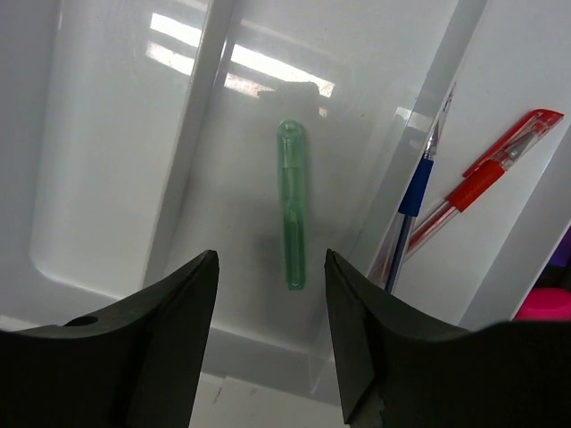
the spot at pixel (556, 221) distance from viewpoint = 6.6 in
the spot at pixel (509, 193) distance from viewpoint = 7.4 in
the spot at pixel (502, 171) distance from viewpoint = 7.0 in
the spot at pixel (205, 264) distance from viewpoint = 5.0 in
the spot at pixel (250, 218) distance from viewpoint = 7.7 in
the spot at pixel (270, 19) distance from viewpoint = 6.5 in
